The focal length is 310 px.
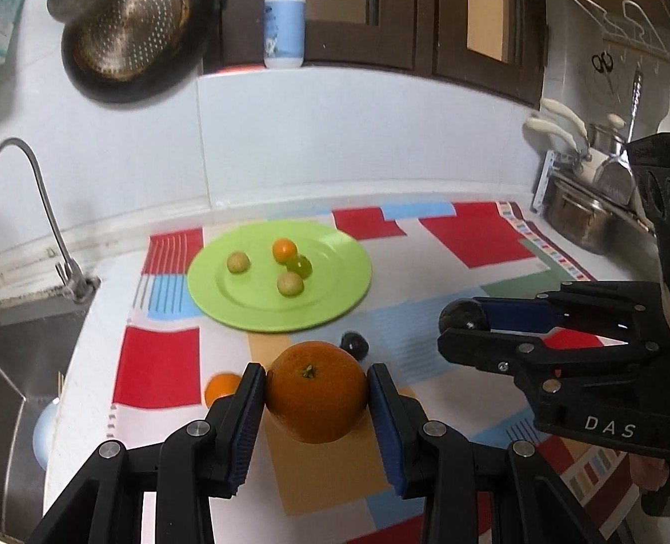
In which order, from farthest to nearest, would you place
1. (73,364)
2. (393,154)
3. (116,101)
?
(393,154) → (116,101) → (73,364)

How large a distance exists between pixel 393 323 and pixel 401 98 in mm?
353

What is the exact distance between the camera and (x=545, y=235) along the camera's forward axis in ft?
1.733

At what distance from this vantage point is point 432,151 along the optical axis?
1.640ft

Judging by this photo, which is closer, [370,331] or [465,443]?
[465,443]

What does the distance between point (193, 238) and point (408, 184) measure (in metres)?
0.366

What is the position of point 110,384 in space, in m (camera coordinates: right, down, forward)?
(-0.212, 0.103, 0.219)

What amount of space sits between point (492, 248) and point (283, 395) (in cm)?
45.8

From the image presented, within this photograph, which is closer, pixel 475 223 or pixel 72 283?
pixel 72 283

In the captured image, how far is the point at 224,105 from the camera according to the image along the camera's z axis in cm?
35.9

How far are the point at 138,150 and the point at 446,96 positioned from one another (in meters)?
0.492

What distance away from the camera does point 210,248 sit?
37.9cm

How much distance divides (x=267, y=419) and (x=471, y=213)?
50.9 centimetres

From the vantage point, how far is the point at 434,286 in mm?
365

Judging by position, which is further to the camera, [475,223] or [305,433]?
[475,223]

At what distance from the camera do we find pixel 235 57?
14.61 inches

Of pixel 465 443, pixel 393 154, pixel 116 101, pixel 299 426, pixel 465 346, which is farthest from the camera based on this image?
pixel 393 154

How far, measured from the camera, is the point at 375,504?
0.163 metres

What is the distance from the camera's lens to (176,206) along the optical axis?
416mm

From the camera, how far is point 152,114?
0.327 m

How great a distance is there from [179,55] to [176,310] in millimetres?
314

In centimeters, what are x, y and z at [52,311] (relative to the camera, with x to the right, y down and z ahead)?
(-41.4, 5.0, 30.6)

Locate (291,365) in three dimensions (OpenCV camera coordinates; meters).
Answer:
(-0.015, 0.034, 0.107)
